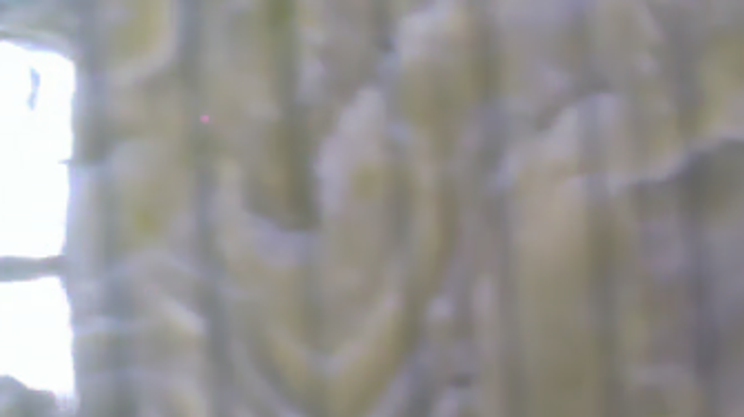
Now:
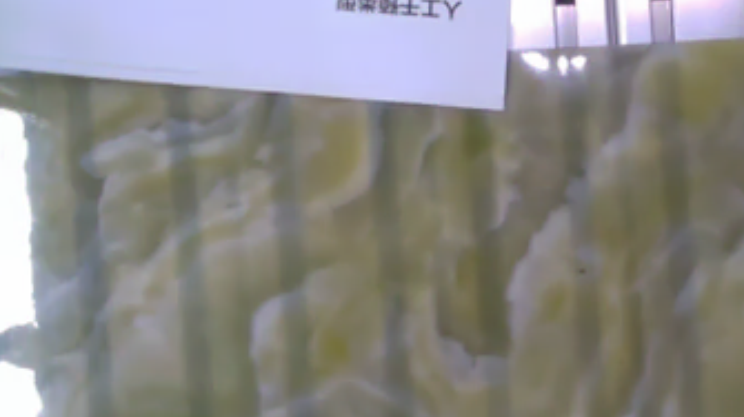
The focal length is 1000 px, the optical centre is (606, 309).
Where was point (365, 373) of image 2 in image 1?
[173, 248]
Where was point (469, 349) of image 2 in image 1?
[278, 225]
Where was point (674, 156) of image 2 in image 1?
[488, 32]
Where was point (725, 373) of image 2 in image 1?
[537, 256]
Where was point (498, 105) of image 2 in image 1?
out of view
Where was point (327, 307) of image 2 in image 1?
[136, 181]
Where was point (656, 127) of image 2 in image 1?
[470, 2]
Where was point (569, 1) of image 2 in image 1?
out of view
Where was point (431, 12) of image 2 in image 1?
out of view
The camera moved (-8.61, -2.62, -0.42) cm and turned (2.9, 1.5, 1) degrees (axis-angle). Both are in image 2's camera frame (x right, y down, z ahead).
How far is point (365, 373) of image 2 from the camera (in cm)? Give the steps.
Match in image 1: (173, 248)
Lens distortion: small
With the camera's turn undone = (173, 248) rotated by (-2.9, -1.5, -1) degrees = (142, 306)
Parallax in x = 142 - 365 = -223 px
Pixels from centre = 142 - 606 = -464 px
Depth = (focal length · move right - pixels from centre · move ahead) / parallax = (1000 · (-8.61) - (-464) · (-0.42)) / (-223) = (-8610 - 194.88) / (-223) = -8804.88 / (-223) = 39.5 cm
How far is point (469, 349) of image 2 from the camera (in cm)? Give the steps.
Match in image 1: (278, 225)
Lens distortion: small
With the camera's turn undone = (278, 225) rotated by (-2.9, -1.5, -1) degrees = (249, 281)
Parallax in x = 249 - 469 = -220 px
Pixels from centre = 249 - 606 = -357 px
Depth = (focal length · move right - pixels from centre · move ahead) / parallax = (1000 · (-8.61) - (-357) · (-0.42)) / (-220) = (-8610 - 149.94) / (-220) = -8759.94 / (-220) = 39.8 cm
